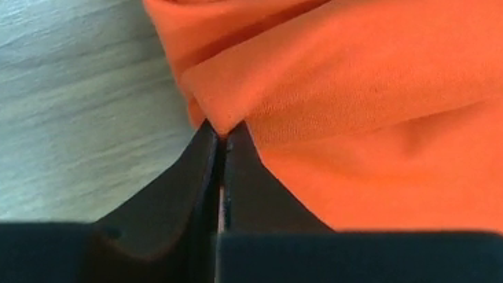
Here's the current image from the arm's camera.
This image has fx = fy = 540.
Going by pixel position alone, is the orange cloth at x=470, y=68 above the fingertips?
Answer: yes
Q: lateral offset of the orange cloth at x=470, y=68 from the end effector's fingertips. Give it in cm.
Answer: 7.2 to the right
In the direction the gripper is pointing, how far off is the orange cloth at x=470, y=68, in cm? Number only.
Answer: 1.8
